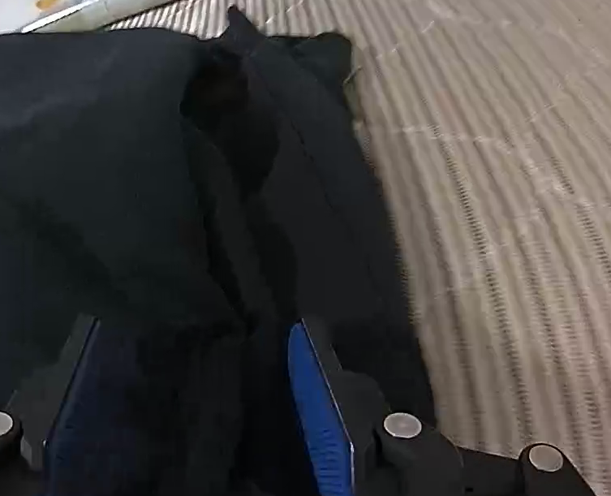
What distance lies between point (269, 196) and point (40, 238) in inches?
3.12

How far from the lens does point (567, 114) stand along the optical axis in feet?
0.71

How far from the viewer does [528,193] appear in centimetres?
19.6

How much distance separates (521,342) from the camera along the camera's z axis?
0.16 metres

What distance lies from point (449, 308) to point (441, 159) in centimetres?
7.4

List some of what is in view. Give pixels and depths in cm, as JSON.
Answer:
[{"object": "garment", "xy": [91, 202], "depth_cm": 15.6}, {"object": "striped quilt", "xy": [594, 218], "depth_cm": 18.1}]

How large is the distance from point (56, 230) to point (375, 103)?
17.1 cm

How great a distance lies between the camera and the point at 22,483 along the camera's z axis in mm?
61

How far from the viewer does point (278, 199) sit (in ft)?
0.56

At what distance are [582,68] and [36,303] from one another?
278mm

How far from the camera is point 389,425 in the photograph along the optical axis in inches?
3.29

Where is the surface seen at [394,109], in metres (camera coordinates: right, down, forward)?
(0.047, -0.068, 0.246)

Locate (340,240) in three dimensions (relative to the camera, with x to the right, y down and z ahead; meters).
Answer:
(0.011, -0.002, 0.163)

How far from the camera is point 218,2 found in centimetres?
37.6

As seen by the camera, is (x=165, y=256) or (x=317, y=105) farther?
(x=317, y=105)

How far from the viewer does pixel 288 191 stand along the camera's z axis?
0.17 metres

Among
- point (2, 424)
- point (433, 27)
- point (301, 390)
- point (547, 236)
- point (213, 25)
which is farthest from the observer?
point (213, 25)

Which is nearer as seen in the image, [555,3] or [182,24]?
[555,3]
